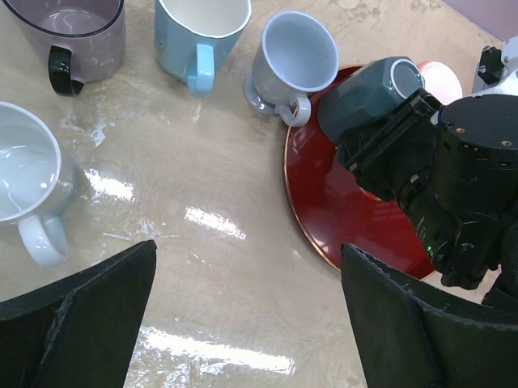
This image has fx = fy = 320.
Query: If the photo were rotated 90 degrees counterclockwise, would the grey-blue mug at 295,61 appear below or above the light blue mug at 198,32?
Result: above
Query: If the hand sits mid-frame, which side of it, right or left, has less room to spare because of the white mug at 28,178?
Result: left
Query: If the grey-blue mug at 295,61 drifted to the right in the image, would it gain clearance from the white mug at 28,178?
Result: yes
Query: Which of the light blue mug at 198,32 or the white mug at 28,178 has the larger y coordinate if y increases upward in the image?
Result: the light blue mug
